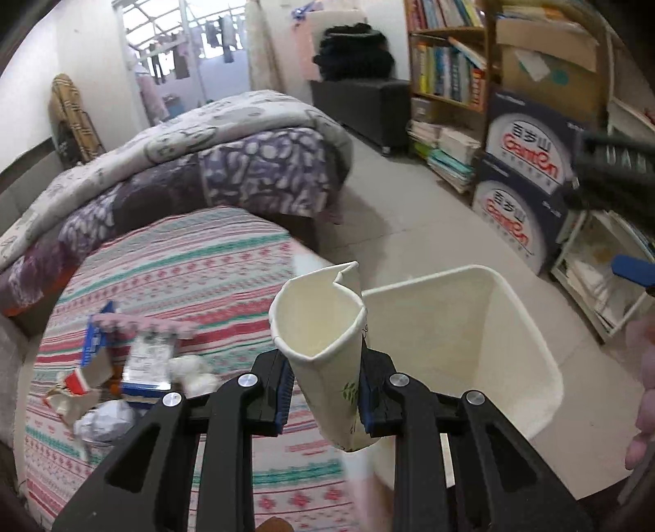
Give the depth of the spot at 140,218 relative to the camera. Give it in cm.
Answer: Around 45.9 centimeters
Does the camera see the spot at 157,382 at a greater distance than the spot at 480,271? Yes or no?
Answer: No
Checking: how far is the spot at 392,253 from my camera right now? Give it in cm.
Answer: Around 69.1 centimeters
